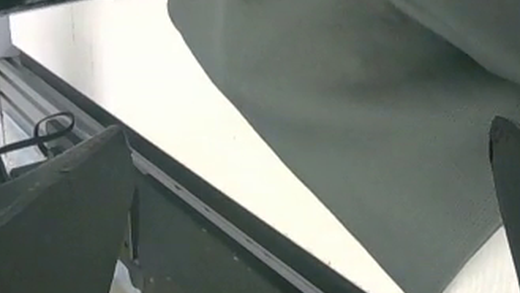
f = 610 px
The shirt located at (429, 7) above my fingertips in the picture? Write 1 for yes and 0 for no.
1
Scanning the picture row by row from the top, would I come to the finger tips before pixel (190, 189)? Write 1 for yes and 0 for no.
1
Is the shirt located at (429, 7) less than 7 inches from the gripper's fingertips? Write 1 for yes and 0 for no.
1
